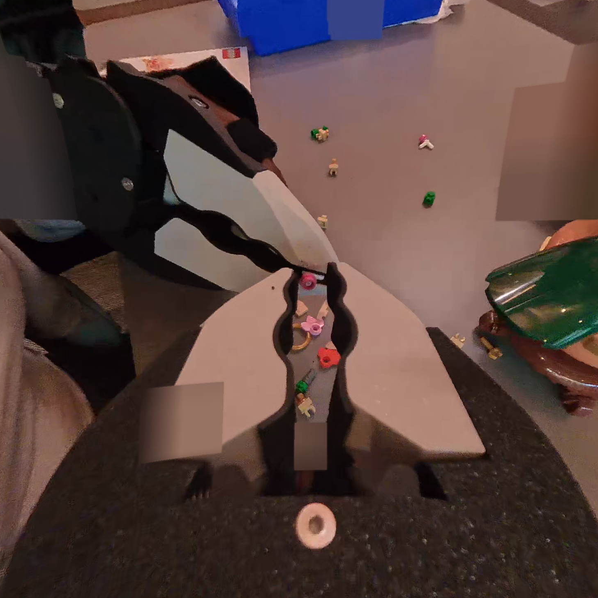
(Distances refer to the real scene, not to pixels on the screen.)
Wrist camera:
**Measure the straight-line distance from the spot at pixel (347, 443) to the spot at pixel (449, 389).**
Approximately 26 mm.

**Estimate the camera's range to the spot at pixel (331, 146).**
Its depth is about 317 mm.

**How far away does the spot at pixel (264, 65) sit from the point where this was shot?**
Depth: 409 mm.

